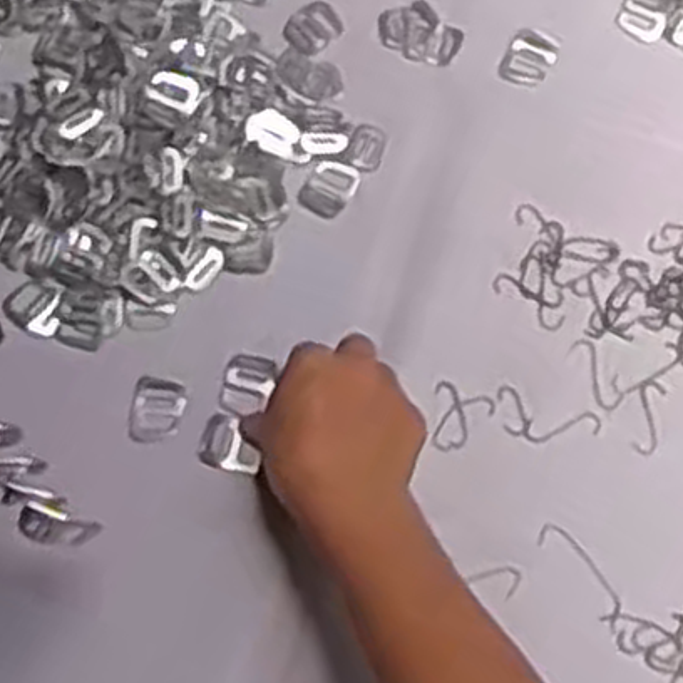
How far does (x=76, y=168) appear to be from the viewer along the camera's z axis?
70.6 cm

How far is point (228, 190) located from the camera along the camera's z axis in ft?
2.311

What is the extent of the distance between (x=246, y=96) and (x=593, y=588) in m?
0.322

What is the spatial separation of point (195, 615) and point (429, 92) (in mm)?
316

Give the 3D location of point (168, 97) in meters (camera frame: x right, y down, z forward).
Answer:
(-0.096, -0.135, 0.720)

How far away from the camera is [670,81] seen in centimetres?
74.0

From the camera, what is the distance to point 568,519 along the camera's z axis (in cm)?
65.4

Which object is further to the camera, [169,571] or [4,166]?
[4,166]

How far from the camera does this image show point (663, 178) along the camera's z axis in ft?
2.358

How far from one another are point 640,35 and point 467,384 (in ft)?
0.786

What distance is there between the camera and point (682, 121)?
0.730 metres

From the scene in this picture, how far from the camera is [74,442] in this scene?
0.666 metres

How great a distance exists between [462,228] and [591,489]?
15.6cm

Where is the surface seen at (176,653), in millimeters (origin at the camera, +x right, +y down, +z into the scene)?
(-78, 147, 632)

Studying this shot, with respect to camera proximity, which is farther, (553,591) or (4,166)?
(4,166)

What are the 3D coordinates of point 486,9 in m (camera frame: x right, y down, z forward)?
(0.085, -0.196, 0.758)

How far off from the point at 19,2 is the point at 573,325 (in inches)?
14.58

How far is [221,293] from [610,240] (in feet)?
0.692

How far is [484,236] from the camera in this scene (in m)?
0.708

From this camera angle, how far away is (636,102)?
736 mm
